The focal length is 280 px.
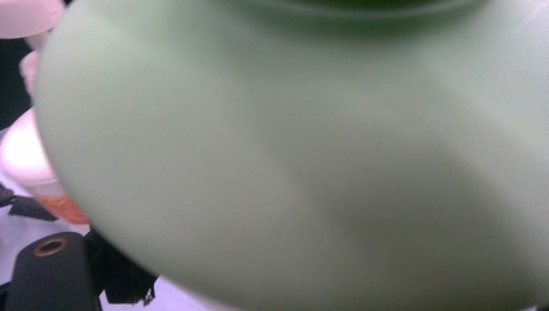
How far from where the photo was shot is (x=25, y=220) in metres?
0.30

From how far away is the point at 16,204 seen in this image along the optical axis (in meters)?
0.26
